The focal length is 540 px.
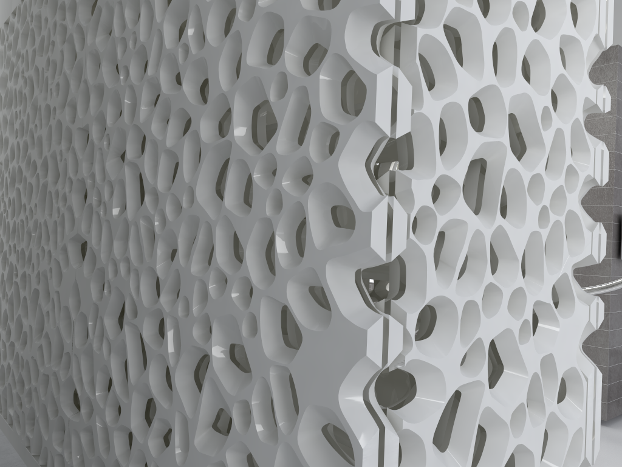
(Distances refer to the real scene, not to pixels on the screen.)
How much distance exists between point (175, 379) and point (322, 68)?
1160mm

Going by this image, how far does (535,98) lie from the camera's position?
1.63m

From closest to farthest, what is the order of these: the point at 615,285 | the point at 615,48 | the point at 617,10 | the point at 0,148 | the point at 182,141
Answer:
the point at 182,141 → the point at 615,285 → the point at 615,48 → the point at 0,148 → the point at 617,10

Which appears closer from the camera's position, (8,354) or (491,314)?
(491,314)

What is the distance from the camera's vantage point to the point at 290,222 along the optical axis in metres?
1.44

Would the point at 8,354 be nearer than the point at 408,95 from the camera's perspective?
No

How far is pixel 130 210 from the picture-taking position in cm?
224

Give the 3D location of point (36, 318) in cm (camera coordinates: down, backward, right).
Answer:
(51, -326, -166)

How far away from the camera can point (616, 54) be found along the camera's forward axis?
4029 millimetres

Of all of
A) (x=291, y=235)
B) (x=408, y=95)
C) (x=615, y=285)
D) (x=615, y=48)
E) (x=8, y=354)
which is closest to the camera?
(x=408, y=95)

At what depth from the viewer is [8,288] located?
3897 mm

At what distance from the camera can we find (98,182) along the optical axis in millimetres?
2522

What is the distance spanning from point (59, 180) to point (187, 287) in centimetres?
161

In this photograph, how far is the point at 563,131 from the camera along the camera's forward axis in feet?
5.75

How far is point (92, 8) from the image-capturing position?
117 inches

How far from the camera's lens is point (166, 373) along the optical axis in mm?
2150

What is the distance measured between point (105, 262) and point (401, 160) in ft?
5.19

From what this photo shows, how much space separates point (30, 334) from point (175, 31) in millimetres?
2310

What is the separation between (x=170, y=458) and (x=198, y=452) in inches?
8.1

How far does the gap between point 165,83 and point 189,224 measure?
583 mm

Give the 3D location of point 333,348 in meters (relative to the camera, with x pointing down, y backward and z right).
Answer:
(0.27, -1.25, 0.05)

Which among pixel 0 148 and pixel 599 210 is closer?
pixel 599 210

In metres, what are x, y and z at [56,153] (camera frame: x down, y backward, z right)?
(-0.45, -3.06, -1.44)
